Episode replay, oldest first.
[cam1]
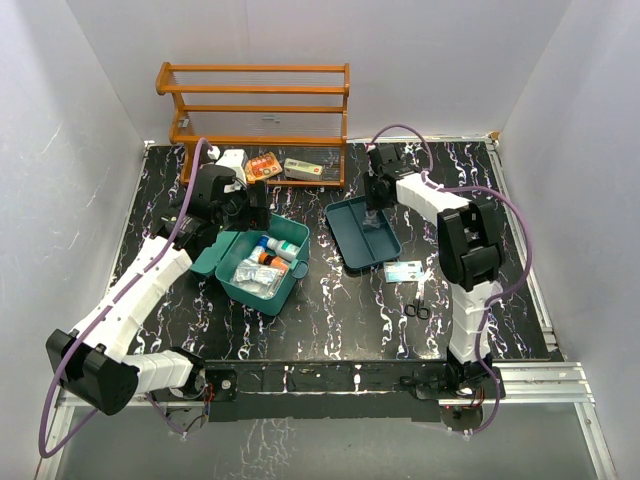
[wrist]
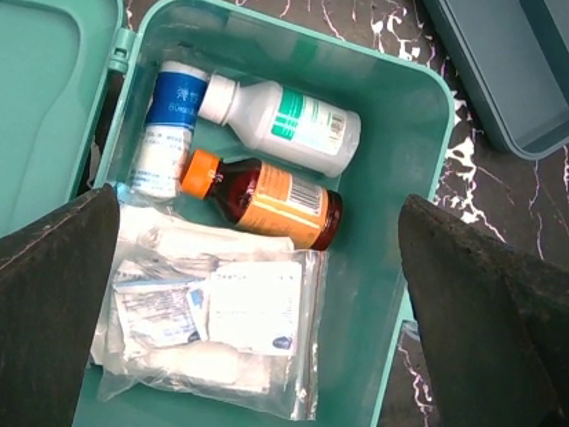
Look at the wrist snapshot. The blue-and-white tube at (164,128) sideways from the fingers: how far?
About 5.8 centimeters to the left, I think.
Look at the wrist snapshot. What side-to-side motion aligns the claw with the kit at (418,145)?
Probably 8.4 centimeters to the right.
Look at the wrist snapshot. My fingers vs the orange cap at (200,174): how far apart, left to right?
3.6 centimeters to the left to line up with the orange cap at (200,174).
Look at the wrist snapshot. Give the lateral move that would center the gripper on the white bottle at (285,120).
Probably 1.5 centimeters to the right.
